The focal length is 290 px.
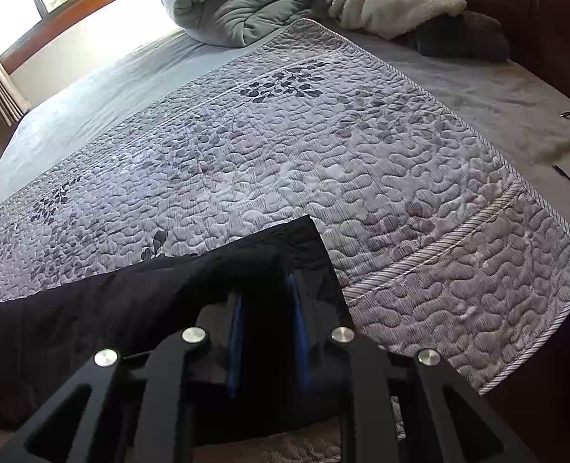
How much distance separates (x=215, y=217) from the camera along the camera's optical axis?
0.364 metres

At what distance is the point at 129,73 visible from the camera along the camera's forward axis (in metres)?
0.919

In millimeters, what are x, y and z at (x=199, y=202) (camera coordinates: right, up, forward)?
(-121, 40, 388)

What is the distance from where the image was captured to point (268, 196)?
36.4cm

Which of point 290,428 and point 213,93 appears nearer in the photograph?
point 290,428

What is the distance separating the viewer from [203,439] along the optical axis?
0.212 meters

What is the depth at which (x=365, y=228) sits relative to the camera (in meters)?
0.313

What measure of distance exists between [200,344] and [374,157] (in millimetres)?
347

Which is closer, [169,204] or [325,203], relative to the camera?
[325,203]

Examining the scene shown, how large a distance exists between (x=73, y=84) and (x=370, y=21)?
61.20 inches

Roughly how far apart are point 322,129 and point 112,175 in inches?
16.72

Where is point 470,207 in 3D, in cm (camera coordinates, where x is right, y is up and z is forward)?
(22.9, 2.6, 29.7)

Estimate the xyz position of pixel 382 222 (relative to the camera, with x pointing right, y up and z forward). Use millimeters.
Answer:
(111, 9, 313)

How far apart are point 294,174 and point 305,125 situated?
0.112m

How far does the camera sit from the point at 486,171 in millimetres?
314

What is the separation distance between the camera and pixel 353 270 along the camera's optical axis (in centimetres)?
29.4

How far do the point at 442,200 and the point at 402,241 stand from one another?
0.265 feet

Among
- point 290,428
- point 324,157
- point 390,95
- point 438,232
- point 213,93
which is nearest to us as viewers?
point 290,428

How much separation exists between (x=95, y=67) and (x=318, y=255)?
223.2 centimetres

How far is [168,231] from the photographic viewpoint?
14.48 inches

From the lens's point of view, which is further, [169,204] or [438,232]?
[169,204]

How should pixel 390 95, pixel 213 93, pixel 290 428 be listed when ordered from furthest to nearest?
pixel 213 93 > pixel 390 95 > pixel 290 428

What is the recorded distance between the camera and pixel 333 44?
570 mm
